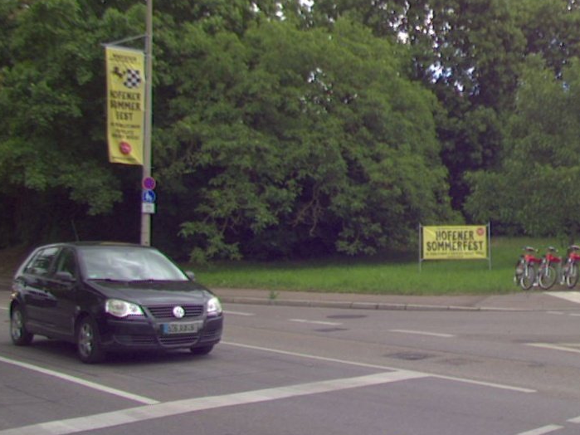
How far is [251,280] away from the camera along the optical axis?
25285mm

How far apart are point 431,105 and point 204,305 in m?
22.7

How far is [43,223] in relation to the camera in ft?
138

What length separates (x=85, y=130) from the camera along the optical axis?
113 ft

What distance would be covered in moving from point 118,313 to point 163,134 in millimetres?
20337

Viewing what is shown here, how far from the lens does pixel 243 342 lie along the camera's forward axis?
1246cm

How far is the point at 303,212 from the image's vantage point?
28691mm

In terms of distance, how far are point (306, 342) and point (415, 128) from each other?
20.0 metres

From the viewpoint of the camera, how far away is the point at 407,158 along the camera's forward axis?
1161 inches

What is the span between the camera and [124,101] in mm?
28510

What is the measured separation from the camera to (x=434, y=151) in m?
34.1

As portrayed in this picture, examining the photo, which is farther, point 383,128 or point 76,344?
point 383,128

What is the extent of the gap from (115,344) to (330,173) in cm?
2072

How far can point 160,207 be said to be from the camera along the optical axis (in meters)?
31.9

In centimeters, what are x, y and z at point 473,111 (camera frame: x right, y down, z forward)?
(859, -487, 3816)

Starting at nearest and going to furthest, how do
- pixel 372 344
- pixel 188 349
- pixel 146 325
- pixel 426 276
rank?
pixel 146 325
pixel 188 349
pixel 372 344
pixel 426 276

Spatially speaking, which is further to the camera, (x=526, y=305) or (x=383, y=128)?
(x=383, y=128)

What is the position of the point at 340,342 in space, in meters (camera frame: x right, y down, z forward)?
(0.78, 1.82, 12.46)

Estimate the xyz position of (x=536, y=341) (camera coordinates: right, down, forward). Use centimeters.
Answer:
(364, 180, 1185)

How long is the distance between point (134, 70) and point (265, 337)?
17.1m

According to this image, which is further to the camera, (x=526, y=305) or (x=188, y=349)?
(x=526, y=305)

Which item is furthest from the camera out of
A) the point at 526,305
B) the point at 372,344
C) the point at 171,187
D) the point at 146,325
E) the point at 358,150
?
the point at 171,187

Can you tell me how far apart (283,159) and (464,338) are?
17.2 meters
